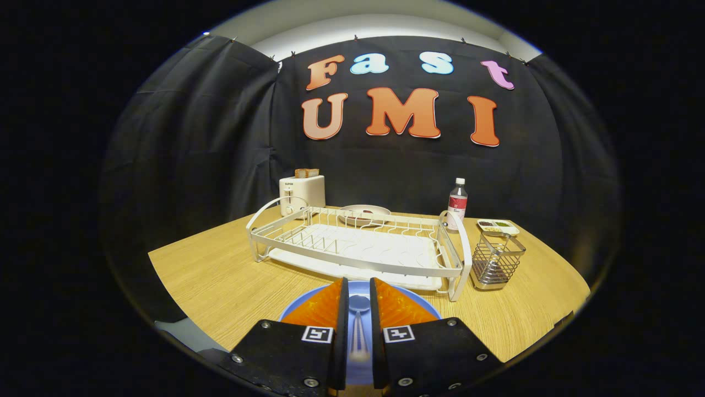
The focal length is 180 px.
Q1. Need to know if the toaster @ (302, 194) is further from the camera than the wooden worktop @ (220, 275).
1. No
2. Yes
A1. 2. Yes

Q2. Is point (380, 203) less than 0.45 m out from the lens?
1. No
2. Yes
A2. 1. No

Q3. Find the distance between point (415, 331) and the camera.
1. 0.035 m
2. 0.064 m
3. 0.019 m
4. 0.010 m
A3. 2. 0.064 m

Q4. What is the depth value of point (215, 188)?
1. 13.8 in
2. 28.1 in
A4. 2. 28.1 in

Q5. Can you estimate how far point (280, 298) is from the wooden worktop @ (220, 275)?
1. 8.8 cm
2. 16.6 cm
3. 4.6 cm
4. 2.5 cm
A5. 2. 16.6 cm

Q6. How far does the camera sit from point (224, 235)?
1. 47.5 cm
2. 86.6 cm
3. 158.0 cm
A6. 1. 47.5 cm

